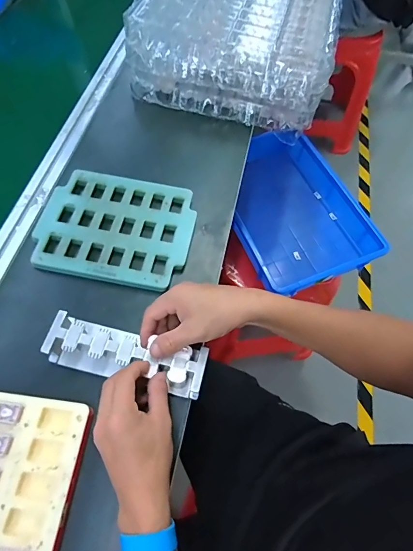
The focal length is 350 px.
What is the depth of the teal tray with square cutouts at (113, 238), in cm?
52.6
